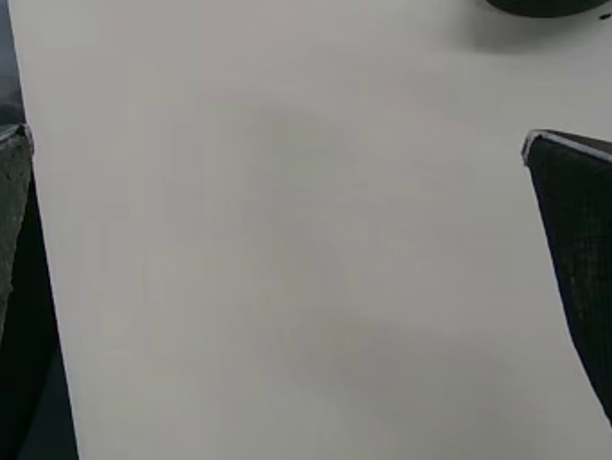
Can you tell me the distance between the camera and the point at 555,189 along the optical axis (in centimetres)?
9.5

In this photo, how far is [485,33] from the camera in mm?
180

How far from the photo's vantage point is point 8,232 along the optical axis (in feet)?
0.280

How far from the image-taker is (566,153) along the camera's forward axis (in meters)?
0.093

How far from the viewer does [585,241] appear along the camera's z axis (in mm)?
87

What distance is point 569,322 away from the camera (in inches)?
3.56

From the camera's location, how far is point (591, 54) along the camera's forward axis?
0.168 meters

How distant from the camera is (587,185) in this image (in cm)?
8.8

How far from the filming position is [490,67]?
0.577ft
